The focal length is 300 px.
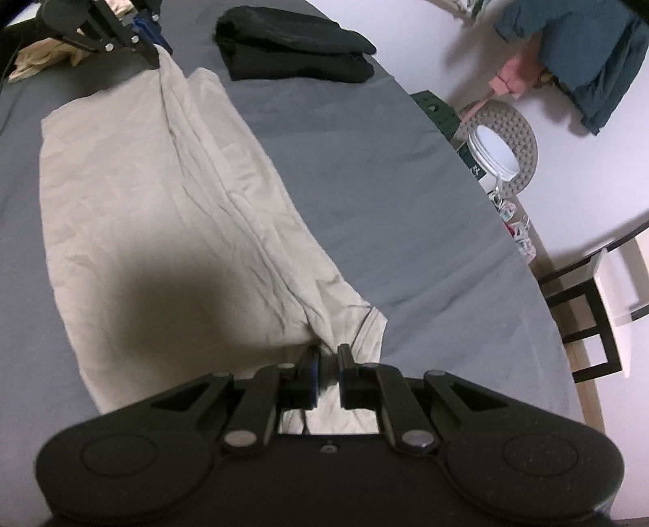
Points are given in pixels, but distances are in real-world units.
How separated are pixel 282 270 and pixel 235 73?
24.4 cm

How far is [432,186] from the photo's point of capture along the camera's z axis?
0.998ft

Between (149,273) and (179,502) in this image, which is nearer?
(179,502)

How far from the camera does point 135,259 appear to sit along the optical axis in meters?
0.151

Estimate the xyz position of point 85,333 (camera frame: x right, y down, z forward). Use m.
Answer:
(-0.137, 0.030, 0.124)

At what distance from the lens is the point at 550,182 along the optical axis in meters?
1.102

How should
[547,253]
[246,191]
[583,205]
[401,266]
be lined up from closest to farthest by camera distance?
[246,191] → [401,266] → [583,205] → [547,253]

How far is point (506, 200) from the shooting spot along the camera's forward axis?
120.5 centimetres

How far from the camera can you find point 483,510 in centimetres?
3.5

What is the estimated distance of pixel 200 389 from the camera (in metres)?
0.080

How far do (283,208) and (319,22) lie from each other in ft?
1.084

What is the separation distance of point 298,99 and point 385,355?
271mm

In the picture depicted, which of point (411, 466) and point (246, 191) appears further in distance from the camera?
point (246, 191)

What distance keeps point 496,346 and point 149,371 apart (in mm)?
286

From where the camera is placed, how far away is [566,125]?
90.9 cm

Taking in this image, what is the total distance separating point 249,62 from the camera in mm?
254

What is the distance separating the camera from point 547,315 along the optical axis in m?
0.312

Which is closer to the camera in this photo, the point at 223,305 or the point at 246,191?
the point at 223,305

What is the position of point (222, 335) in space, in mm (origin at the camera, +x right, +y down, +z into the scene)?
(-59, 30, 154)

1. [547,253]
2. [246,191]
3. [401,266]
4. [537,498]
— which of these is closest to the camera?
[537,498]

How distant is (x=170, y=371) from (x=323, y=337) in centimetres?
8.4

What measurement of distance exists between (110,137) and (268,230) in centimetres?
16.2

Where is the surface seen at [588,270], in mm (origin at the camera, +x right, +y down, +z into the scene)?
(954, -33, 809)
